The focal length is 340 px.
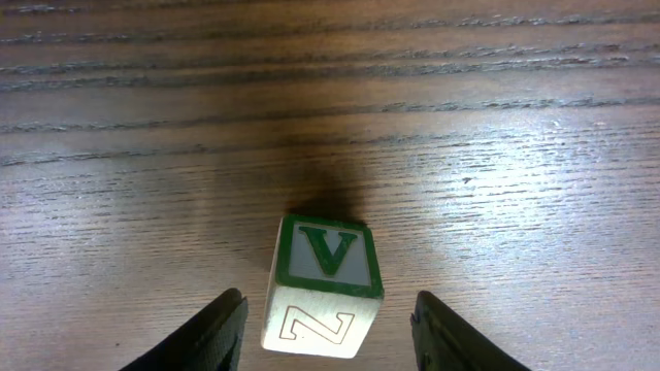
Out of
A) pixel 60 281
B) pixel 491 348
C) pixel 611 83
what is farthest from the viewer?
pixel 60 281

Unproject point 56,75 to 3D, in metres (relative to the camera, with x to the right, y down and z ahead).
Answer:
(-0.069, -0.028, 0.084)

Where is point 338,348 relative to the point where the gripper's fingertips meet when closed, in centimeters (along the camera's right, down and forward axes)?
(0.4, 1.3, 0.3)

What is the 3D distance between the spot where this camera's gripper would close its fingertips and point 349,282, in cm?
1.1

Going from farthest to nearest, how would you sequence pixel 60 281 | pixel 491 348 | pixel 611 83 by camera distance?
pixel 60 281
pixel 611 83
pixel 491 348

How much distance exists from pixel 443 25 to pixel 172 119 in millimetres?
74

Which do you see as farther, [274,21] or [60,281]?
[60,281]

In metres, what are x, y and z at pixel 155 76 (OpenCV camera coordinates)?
(-0.044, -0.028, 0.085)

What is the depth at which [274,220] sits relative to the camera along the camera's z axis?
0.111 meters

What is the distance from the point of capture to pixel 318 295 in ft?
0.286

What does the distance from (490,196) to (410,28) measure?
6.0 centimetres

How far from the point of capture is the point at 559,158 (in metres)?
0.101

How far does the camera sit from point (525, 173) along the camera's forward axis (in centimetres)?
10.3

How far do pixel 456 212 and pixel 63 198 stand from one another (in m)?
0.127

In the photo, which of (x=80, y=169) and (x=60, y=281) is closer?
(x=80, y=169)

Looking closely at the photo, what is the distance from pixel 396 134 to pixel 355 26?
3.1 centimetres

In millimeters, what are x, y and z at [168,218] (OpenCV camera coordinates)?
(-52, 11, 110)

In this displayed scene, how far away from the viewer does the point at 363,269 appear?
3.76 inches

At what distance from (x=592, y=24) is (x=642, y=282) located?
0.114m

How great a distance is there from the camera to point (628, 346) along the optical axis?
0.523 ft

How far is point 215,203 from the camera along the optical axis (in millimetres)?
107

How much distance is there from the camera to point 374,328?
14.6 centimetres

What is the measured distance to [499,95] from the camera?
90mm

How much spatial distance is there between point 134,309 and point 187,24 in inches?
4.54

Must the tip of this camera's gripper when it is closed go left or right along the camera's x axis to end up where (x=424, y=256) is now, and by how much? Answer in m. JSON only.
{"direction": "right", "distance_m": 0.036}

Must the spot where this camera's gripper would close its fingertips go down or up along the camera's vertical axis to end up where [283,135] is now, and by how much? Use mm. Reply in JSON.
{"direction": "up", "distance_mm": 49}

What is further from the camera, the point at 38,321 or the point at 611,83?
the point at 38,321
